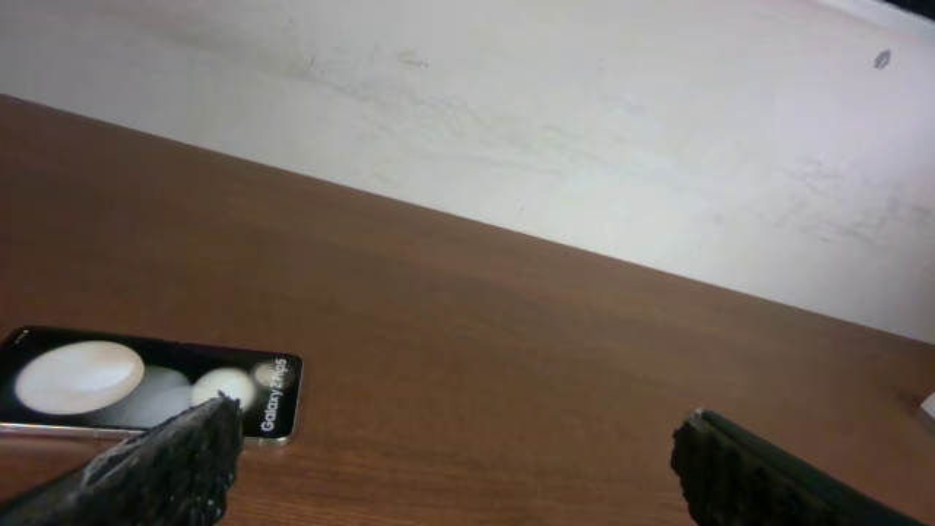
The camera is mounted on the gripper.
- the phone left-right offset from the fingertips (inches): 8 left
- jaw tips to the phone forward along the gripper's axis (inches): 5
